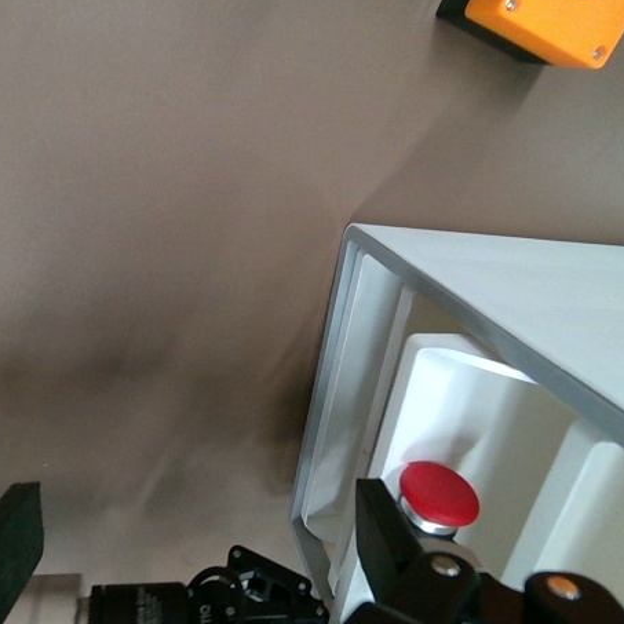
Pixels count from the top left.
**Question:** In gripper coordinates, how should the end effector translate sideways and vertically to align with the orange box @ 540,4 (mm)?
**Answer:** Go 170 millimetres right and 196 millimetres up.

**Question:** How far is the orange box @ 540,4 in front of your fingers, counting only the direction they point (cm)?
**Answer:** Approx. 13.0 centimetres.

